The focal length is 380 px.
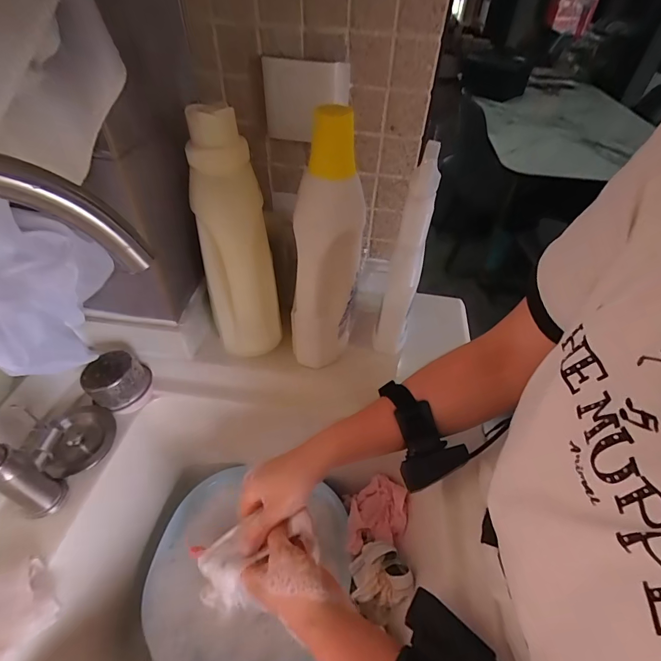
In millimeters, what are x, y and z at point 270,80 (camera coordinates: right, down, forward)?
(-69, -288, 442)

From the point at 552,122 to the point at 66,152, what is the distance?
197.9 cm

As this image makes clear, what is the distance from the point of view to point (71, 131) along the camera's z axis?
311mm

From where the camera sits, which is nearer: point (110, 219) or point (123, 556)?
point (110, 219)

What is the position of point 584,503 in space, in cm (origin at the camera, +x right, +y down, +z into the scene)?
(13.6, 9.3, 19.8)

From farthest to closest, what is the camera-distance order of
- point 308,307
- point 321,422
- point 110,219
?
1. point 321,422
2. point 308,307
3. point 110,219

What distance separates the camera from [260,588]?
1.074 ft

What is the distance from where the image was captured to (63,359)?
0.384 m

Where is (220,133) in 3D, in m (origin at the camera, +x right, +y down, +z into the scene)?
(-0.104, -0.186, 0.361)

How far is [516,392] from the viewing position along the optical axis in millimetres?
362

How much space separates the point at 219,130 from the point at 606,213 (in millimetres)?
328

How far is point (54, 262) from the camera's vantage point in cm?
33.7

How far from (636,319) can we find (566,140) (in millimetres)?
1842

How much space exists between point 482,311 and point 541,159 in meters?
0.694

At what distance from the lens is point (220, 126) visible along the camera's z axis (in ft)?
1.177

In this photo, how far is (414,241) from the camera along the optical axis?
1.403ft

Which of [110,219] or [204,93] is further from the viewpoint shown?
[204,93]

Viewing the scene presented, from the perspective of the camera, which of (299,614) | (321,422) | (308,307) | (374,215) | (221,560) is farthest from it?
(374,215)

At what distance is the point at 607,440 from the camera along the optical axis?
0.189m

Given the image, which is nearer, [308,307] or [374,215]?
[308,307]

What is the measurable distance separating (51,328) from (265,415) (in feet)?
0.815

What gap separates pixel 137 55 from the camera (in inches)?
15.28

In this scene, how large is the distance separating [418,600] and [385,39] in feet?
1.795
